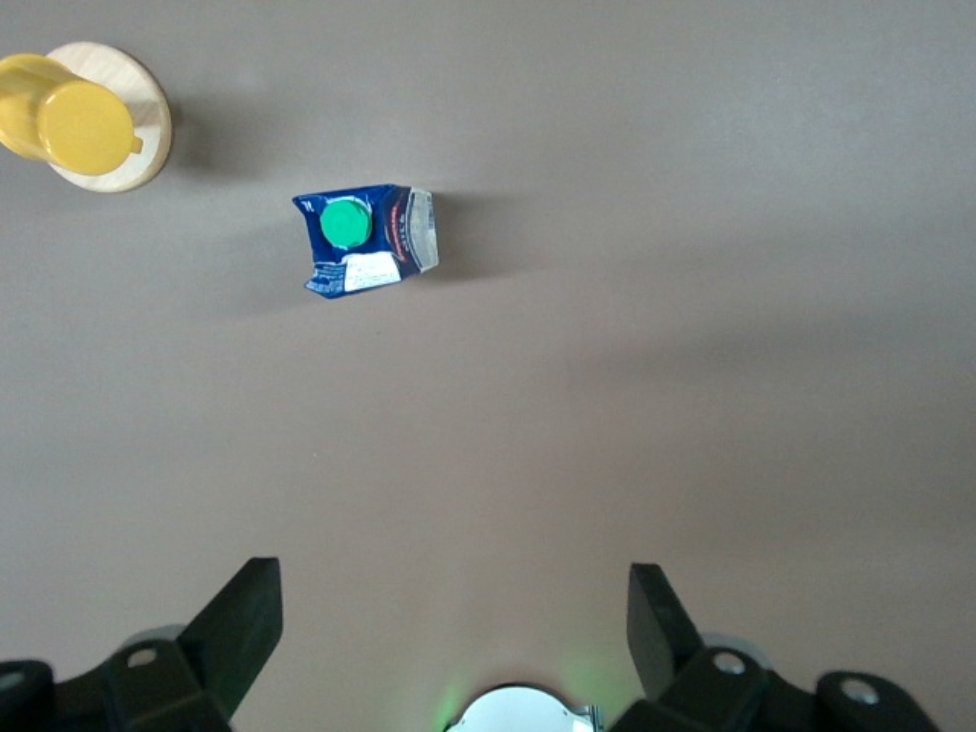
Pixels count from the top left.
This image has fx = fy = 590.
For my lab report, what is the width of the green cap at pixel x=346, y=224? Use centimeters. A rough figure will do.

3 cm.

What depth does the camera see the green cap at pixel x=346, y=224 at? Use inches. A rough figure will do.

15 in.

